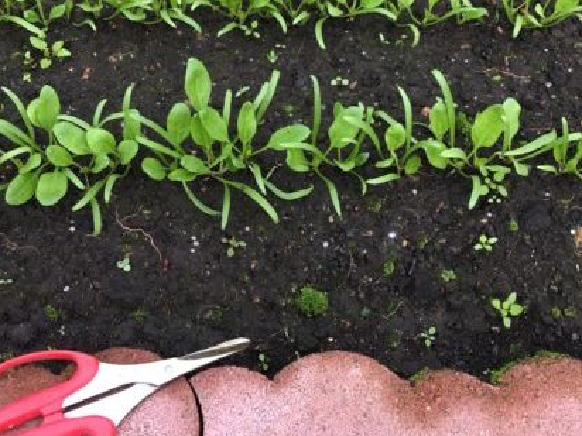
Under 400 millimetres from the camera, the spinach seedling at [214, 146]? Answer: no
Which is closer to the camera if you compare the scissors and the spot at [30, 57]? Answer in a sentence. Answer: Comparing how far the scissors and the spot at [30, 57] are from the camera, the nearer is the scissors.
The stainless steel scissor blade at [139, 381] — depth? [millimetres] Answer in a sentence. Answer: From where the picture was taken, the stainless steel scissor blade at [139, 381] is about 682 millimetres away.
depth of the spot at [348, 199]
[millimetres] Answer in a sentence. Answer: The spot at [348, 199] appears at a camera distance of 767 millimetres.
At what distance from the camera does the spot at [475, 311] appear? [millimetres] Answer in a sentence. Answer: The camera is separated from the spot at [475, 311] by 736 millimetres.
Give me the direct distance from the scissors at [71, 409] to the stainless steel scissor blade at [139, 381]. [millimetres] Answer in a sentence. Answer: Measured in 3D, the distance from the scissors at [71, 409] to the stainless steel scissor blade at [139, 381] is 42 millimetres.
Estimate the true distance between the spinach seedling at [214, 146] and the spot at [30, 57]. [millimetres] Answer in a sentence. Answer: The 3D distance between the spinach seedling at [214, 146] and the spot at [30, 57] comes to 150 millimetres.
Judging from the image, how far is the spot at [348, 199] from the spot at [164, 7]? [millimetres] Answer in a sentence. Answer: The distance of the spot at [348, 199] from the spot at [164, 7] is about 194 millimetres.
